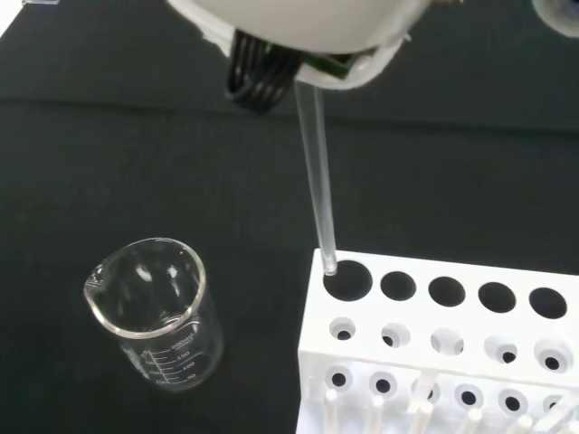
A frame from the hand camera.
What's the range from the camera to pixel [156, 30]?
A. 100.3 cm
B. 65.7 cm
B.
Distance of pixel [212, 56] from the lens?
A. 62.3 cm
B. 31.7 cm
A.
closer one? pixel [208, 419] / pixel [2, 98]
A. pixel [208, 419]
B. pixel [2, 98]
A.
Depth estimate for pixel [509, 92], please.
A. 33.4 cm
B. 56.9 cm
B.
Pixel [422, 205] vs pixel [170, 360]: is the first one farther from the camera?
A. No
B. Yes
B.
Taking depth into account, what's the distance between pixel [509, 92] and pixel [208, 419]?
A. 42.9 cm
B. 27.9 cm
A.
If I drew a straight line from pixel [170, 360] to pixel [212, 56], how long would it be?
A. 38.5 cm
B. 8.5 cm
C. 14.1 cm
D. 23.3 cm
A.
